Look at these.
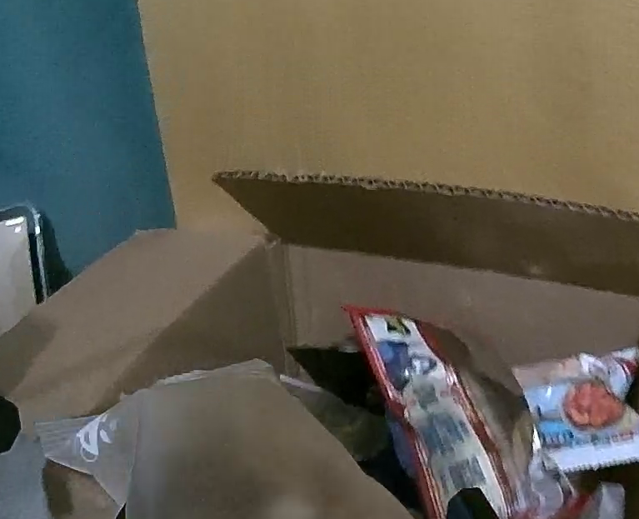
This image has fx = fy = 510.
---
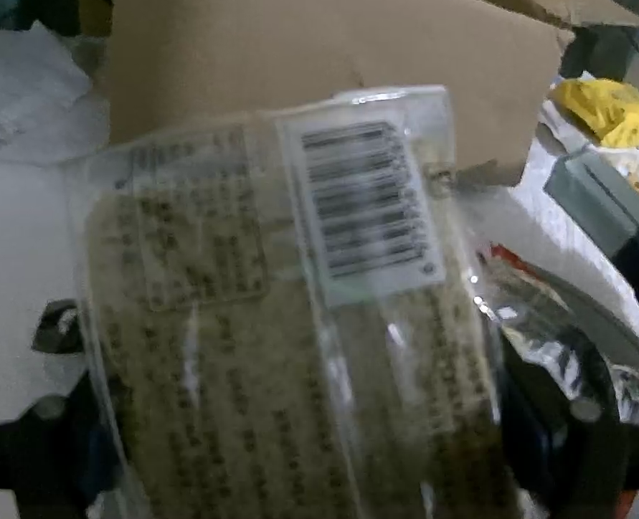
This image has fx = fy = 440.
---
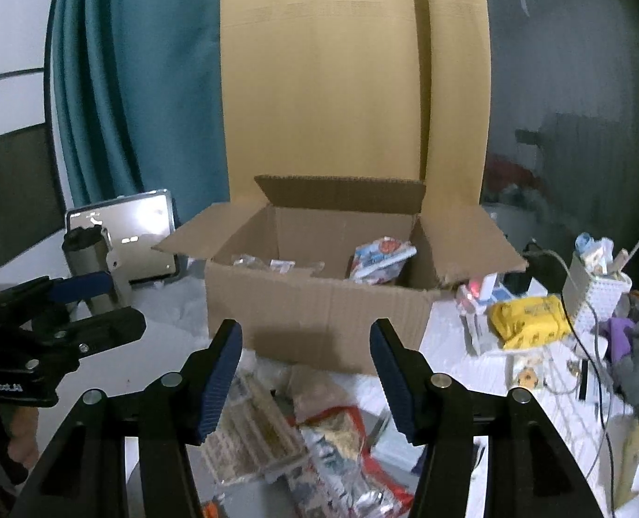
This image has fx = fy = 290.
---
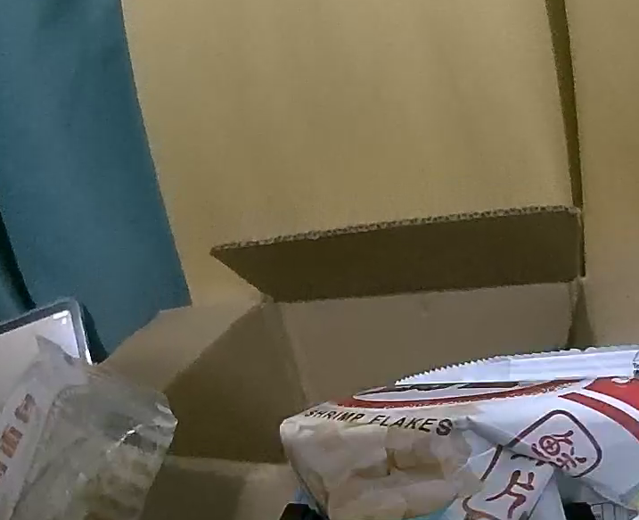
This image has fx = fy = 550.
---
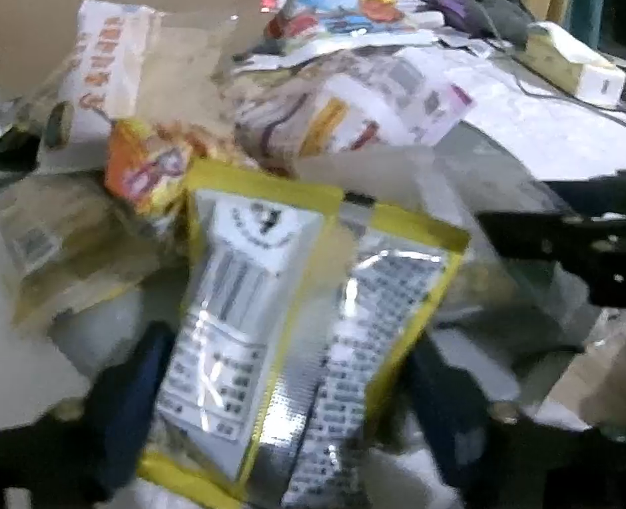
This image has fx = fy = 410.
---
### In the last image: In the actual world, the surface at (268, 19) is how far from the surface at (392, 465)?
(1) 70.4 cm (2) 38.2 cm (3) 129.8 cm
(2)

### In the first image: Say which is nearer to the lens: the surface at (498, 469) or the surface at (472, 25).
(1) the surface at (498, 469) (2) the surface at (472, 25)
(1)

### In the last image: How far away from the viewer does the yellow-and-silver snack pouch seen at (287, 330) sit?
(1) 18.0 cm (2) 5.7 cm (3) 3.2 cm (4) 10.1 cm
(4)

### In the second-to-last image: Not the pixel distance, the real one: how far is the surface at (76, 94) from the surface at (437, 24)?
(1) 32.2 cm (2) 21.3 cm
(1)

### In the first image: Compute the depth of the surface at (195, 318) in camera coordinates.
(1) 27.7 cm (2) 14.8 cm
(1)

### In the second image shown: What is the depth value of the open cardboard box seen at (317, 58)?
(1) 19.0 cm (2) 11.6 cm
(1)

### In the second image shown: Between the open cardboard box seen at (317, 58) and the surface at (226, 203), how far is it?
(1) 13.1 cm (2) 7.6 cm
(1)

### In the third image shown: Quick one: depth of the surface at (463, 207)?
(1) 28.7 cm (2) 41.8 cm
(2)

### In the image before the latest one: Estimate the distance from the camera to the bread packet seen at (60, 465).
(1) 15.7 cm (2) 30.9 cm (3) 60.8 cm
(1)

